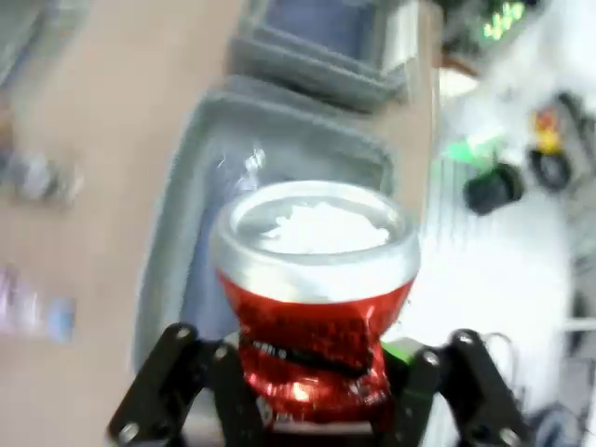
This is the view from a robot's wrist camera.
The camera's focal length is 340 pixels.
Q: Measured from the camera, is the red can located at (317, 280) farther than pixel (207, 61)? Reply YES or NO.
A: NO
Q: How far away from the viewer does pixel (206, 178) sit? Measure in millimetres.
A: 391
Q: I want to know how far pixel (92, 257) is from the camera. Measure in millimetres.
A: 366
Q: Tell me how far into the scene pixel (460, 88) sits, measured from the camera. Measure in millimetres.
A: 587
